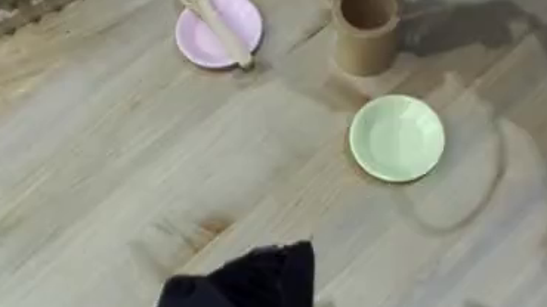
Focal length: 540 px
Q: Ignore everything else; how wide is the yellow-green plate at 396,132, in cm?
A: 7.9 cm
